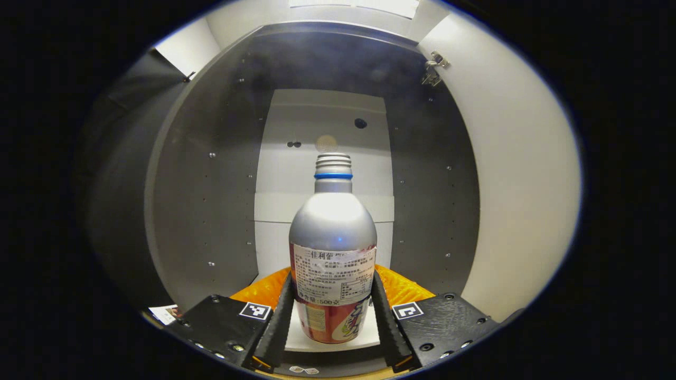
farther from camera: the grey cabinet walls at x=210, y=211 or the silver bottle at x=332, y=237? the grey cabinet walls
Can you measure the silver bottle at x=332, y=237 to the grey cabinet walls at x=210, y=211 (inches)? 7.5 in
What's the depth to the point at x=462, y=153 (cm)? 18.1 cm
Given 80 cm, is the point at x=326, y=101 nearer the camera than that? yep
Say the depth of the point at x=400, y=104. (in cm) 34.4 cm
